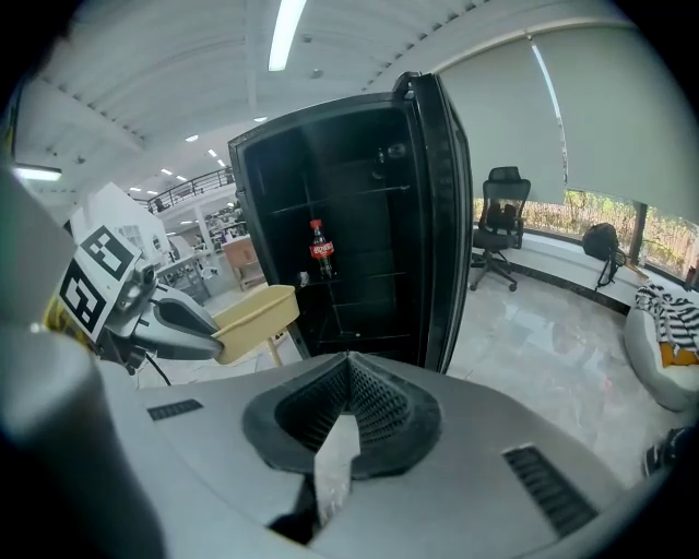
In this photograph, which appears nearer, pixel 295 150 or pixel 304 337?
pixel 295 150

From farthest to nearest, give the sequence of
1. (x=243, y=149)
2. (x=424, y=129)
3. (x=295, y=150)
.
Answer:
(x=295, y=150) > (x=243, y=149) > (x=424, y=129)

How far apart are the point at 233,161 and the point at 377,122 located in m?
0.283

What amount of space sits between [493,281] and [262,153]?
1.909 meters

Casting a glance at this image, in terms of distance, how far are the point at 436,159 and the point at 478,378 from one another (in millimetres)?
987

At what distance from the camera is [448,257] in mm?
256

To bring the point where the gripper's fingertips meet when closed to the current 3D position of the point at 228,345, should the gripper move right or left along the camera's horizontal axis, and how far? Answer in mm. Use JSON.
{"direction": "left", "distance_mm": 148}

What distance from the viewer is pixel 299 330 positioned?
0.406 meters

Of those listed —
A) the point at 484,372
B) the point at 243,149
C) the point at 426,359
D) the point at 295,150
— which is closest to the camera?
the point at 243,149

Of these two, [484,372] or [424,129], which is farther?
[484,372]

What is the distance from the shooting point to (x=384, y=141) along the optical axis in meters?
0.267

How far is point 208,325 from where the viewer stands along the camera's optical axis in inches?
6.41

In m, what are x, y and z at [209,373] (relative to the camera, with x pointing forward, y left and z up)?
(0.884, 1.052, -0.726)

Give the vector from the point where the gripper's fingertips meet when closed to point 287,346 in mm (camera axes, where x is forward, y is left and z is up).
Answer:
(999, 460, -464)

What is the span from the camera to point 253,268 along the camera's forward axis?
2.242 meters

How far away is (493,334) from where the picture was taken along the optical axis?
2.782ft

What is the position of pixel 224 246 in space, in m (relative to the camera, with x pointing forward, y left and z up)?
(1.864, 1.694, 0.393)

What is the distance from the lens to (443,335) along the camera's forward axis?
32.4 centimetres

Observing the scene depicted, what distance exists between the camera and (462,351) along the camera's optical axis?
2.674 ft

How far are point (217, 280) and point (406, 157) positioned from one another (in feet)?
10.149

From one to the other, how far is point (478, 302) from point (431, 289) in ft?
3.971

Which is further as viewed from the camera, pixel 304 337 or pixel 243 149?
pixel 304 337

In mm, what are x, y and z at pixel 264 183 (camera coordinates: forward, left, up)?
(303, 186, 196)

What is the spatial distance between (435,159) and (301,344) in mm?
499

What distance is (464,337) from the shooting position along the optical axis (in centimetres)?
89.1

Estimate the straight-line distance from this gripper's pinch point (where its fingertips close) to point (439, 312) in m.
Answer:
0.277

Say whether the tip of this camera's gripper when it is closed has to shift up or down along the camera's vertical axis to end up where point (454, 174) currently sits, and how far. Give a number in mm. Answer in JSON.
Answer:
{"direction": "up", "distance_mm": 199}
